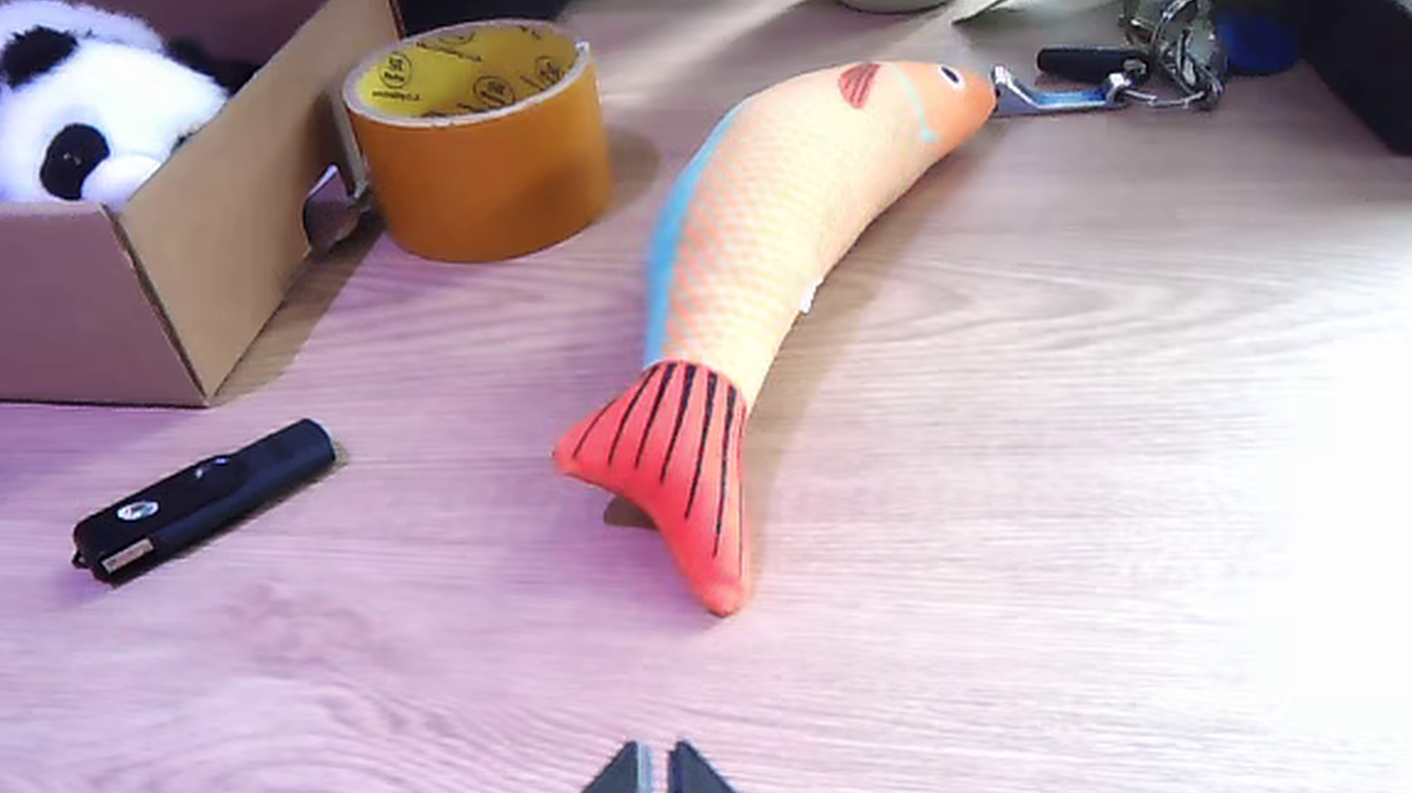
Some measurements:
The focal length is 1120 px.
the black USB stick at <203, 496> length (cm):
7.4
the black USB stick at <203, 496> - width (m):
0.022
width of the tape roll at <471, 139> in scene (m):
0.081
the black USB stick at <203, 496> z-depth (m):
0.302
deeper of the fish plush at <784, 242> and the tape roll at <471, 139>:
tape roll
